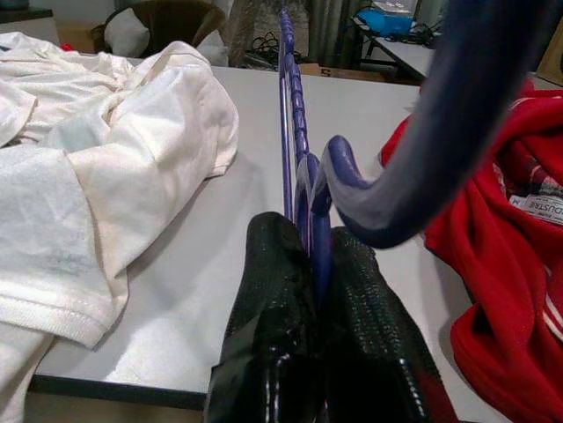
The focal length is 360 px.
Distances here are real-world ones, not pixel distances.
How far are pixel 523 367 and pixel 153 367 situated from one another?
184 millimetres

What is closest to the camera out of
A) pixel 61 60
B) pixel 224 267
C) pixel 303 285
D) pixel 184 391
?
pixel 303 285

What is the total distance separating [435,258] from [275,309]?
0.240 m

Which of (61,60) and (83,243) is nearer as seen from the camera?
(83,243)

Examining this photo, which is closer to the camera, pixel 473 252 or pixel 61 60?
pixel 473 252

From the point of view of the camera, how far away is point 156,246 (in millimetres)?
259

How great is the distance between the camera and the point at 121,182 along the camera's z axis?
20.2cm

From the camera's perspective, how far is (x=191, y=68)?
0.983 ft

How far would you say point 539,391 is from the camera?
0.163 metres

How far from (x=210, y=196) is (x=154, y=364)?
162mm

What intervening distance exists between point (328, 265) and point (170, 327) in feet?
0.530

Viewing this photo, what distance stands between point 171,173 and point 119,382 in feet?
0.434

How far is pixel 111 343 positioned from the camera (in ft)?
0.639

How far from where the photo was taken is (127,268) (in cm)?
23.9

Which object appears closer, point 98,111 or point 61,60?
point 98,111

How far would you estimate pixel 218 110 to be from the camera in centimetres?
34.1

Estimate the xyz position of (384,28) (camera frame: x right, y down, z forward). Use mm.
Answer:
(396, -671, 1318)

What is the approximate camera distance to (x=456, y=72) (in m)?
0.040

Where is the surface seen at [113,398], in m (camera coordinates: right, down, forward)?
(-0.084, 0.096, 0.179)

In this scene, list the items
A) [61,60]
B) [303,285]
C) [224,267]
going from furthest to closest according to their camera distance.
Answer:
1. [61,60]
2. [224,267]
3. [303,285]

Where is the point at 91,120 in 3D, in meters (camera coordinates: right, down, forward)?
(-0.119, -0.056, 0.224)

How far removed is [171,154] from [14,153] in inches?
3.59

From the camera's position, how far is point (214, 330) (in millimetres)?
207
